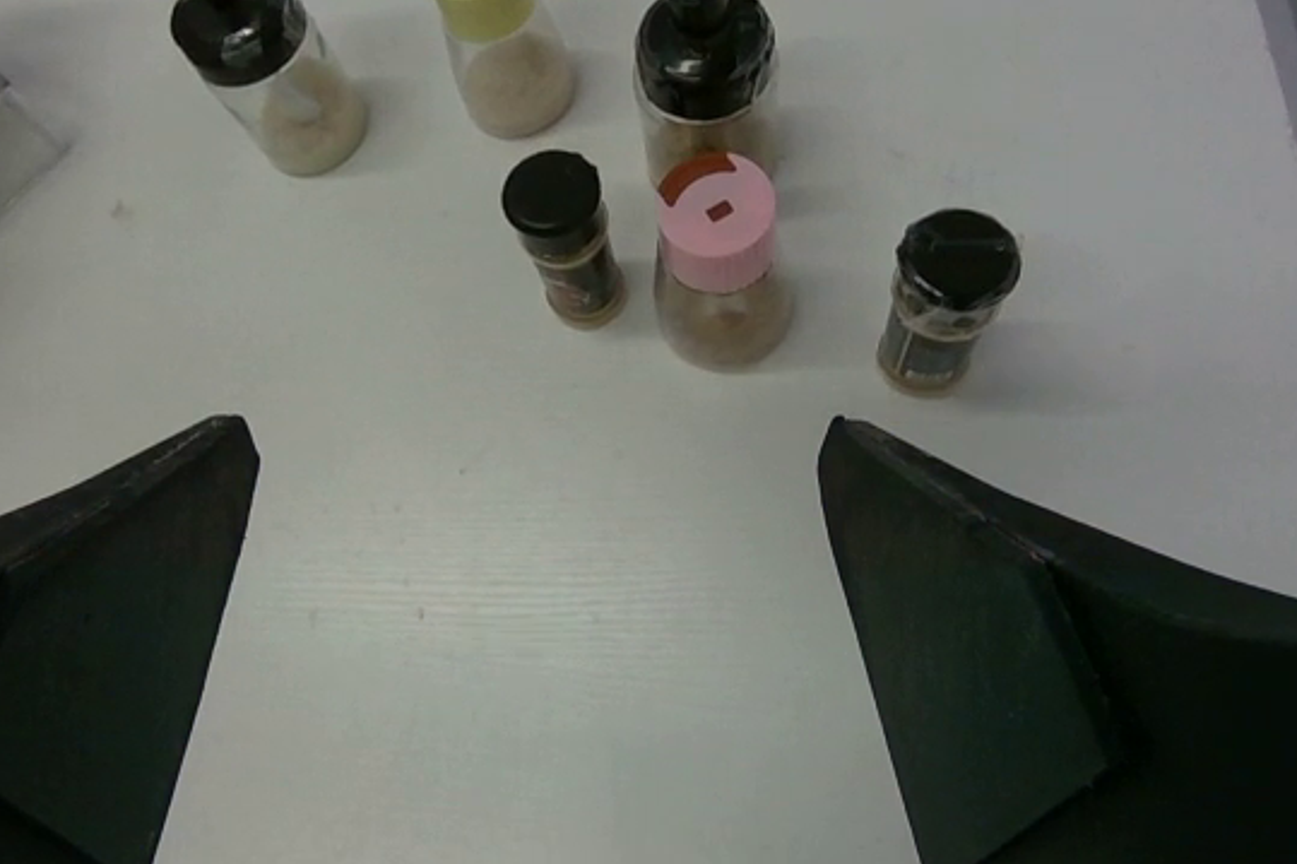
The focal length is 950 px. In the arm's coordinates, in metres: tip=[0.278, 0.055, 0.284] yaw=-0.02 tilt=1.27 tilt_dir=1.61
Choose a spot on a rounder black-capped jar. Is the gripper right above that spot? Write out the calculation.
Rounder black-capped jar: pixel (552, 196)
Spot straight below the gripper: (672, 612)
Gap right in the picture ~ -0.032 m
Gap up in the picture ~ 0.151 m
Picture right, in the arm's axes = (cos(yaw), sin(yaw)) = (cos(-0.02), sin(-0.02)) = (1.000, -0.020)
Picture up, in the arm's axes = (-sin(yaw), cos(yaw)) = (0.020, 1.000)
Move = gap right * picture right + gap up * picture up = -0.032 * (1.000, -0.020) + 0.151 * (0.020, 1.000) = (-0.029, 0.152) m
Target = tip + move = (0.278, 0.055) + (-0.029, 0.152) = (0.249, 0.207) m
Distance to move = sqrt((-0.029)**2 + 0.152**2) = 0.155 m
Lined up (within 0.02 m)? 0.155 >= 0.02, so no
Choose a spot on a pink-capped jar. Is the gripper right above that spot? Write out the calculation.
Pink-capped jar: pixel (723, 292)
Spot straight below the gripper: (672, 612)
Gap right in the picture ~ 0.032 m
Gap up in the picture ~ 0.116 m
Picture right, in the arm's axes = (cos(yaw), sin(yaw)) = (cos(-0.02), sin(-0.02)) = (1.000, -0.020)
Picture up, in the arm's axes = (-sin(yaw), cos(yaw)) = (0.020, 1.000)
Move = gap right * picture right + gap up * picture up = 0.032 * (1.000, -0.020) + 0.116 * (0.020, 1.000) = (0.034, 0.115) m
Target = tip + move = (0.278, 0.055) + (0.034, 0.115) = (0.312, 0.170) m
Distance to move = sqrt(0.034**2 + 0.115**2) = 0.120 m
Lined up (within 0.02 m)? 0.120 >= 0.02, so no
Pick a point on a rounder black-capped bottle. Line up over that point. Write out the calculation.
Rounder black-capped bottle: pixel (708, 63)
Spot straight below the gripper: (672, 612)
Gap right in the picture ~ 0.034 m
Gap up in the picture ~ 0.204 m
Picture right, in the arm's axes = (cos(yaw), sin(yaw)) = (cos(-0.02), sin(-0.02)) = (1.000, -0.020)
Picture up, in the arm's axes = (-sin(yaw), cos(yaw)) = (0.020, 1.000)
Move = gap right * picture right + gap up * picture up = 0.034 * (1.000, -0.020) + 0.204 * (0.020, 1.000) = (0.038, 0.203) m
Target = tip + move = (0.278, 0.055) + (0.038, 0.203) = (0.316, 0.258) m
Distance to move = sqrt(0.038**2 + 0.203**2) = 0.207 m
Lined up to begin with (within 0.02 m)? 0.207 >= 0.02, so no
